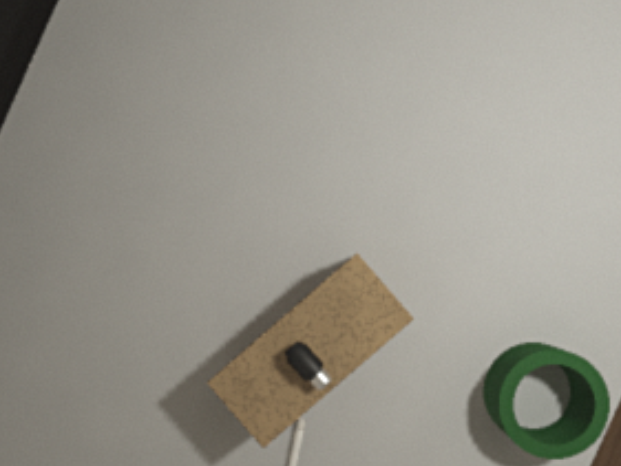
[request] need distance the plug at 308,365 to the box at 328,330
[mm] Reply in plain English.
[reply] Straight line: 38 millimeters.
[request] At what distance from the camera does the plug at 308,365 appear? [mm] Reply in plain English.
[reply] I'd estimate 393 millimeters.
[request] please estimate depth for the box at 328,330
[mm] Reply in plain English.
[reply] Depth: 417 millimeters.
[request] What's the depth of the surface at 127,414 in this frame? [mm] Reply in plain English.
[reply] Around 499 millimeters.
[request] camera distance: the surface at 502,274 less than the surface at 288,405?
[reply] No.
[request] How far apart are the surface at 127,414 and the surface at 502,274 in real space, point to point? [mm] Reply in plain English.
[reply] That's roughly 420 millimeters.
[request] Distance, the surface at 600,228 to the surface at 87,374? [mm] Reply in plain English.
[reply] roughly 557 millimeters
